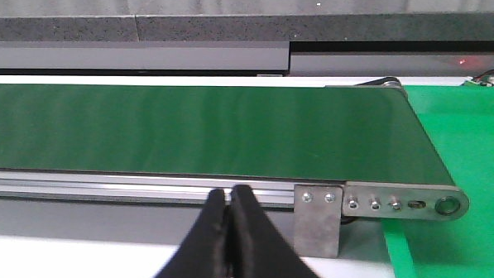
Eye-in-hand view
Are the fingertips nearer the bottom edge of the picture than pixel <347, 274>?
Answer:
No.
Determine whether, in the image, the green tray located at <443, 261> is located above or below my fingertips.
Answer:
Below.
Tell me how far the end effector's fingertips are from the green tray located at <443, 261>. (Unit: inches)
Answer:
10.2 in.
